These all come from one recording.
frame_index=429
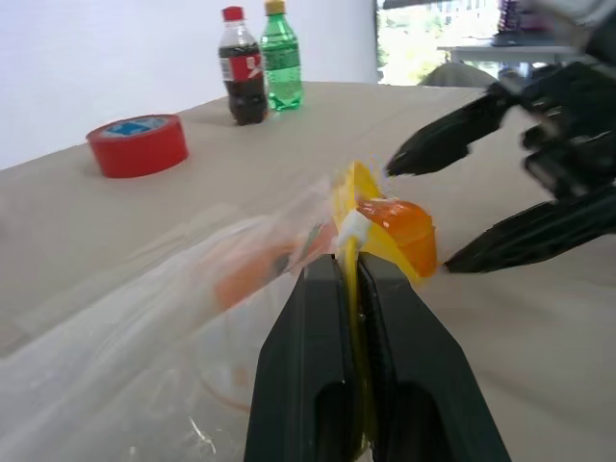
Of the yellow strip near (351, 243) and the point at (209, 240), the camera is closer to the yellow strip near (351, 243).
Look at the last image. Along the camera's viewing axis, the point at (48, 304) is 0.241 m out.
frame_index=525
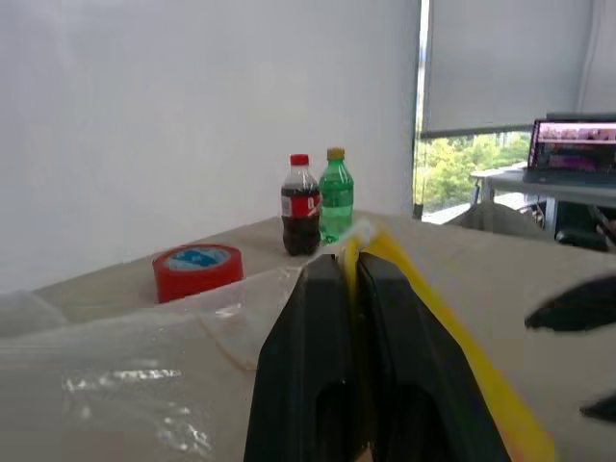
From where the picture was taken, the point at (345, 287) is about 0.078 m away.
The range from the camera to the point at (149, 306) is 0.459 m.
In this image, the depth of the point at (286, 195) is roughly 0.571 m.
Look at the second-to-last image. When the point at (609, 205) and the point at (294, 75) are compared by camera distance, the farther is the point at (294, 75).
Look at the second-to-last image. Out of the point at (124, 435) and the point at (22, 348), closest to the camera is the point at (124, 435).
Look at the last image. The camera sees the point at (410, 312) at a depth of 0.068 m.
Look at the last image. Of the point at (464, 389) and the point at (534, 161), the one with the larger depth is the point at (534, 161).
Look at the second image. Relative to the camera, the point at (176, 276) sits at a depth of 0.444 m.
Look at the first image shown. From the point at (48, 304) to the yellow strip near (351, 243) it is 0.234 m.
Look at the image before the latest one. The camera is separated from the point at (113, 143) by 0.421 m.
